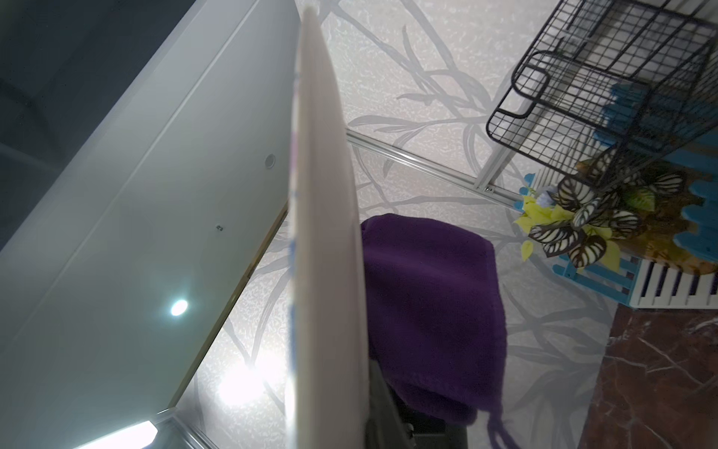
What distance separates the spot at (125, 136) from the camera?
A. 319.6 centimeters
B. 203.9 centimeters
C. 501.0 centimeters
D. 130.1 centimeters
D
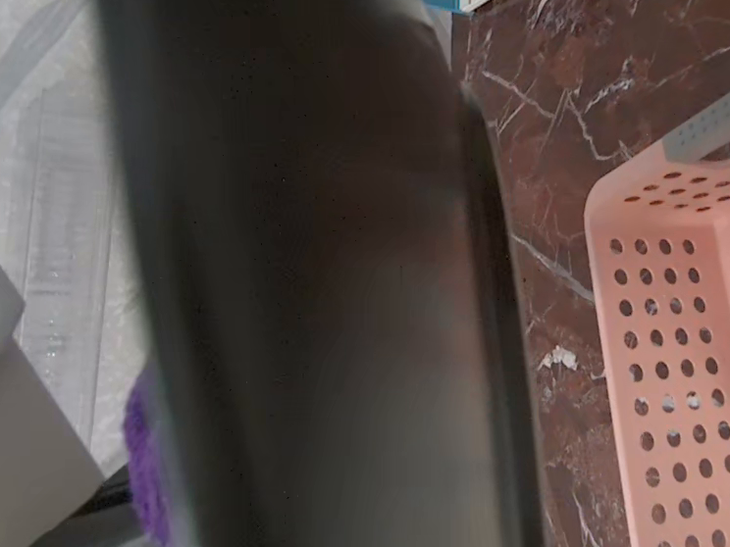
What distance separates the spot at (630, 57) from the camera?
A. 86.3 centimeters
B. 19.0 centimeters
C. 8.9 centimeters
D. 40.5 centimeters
D
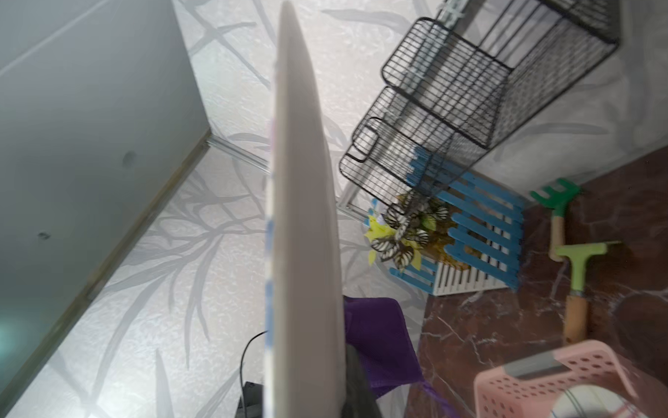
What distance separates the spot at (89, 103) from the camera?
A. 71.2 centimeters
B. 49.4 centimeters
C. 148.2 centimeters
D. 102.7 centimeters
C
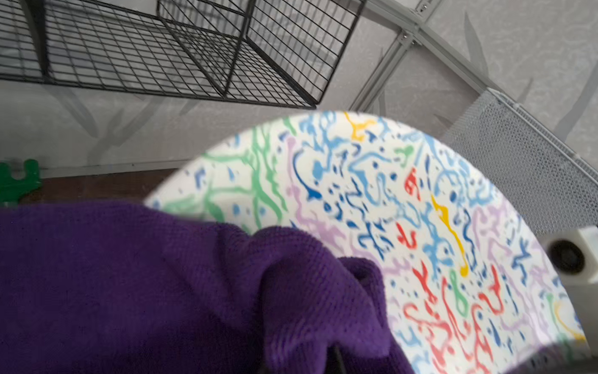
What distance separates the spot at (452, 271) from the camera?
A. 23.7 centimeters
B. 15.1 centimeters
B
